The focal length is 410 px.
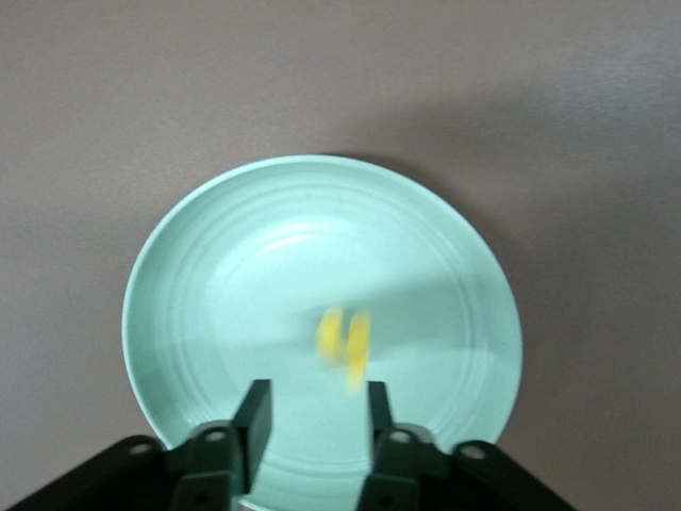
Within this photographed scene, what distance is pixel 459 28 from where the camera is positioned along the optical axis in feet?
0.611

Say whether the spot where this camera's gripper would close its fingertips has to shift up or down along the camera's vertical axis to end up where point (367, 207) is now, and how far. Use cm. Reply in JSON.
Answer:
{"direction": "up", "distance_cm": 8.7}

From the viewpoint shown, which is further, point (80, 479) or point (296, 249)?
point (296, 249)

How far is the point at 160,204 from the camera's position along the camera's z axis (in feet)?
0.723

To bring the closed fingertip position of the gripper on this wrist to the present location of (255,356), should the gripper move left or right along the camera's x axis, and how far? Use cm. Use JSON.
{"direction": "left", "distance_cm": 3.8}

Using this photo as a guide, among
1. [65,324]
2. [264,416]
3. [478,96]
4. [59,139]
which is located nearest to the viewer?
[264,416]

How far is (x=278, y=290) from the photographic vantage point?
0.217 metres

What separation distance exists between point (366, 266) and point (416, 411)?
8.5 cm

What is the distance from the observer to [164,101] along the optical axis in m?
0.207

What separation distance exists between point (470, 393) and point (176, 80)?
21.7cm

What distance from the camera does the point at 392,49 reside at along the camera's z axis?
19.1 centimetres

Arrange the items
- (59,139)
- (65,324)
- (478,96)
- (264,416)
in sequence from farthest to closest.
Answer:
(65,324), (59,139), (478,96), (264,416)

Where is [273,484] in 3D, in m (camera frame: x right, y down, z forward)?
(-0.040, 0.130, 0.237)

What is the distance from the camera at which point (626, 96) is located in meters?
0.186

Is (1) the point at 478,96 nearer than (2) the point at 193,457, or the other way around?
(2) the point at 193,457

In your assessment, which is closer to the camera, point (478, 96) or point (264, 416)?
point (264, 416)

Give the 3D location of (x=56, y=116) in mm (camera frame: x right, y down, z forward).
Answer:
(-150, -75, 214)

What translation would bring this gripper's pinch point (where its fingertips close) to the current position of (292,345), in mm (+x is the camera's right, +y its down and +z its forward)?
(-18, -16, 60)

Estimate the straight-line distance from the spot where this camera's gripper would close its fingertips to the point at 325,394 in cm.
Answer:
6.7

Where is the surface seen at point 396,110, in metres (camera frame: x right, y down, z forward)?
(0.025, -0.072, 0.197)

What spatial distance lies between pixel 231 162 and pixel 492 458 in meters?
0.175

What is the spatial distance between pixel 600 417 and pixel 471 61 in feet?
0.657

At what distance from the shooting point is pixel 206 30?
19.7 centimetres

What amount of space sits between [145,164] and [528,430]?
0.839 ft

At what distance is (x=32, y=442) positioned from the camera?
0.878 feet

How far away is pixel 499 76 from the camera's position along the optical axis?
0.621 ft

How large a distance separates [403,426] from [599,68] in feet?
0.586
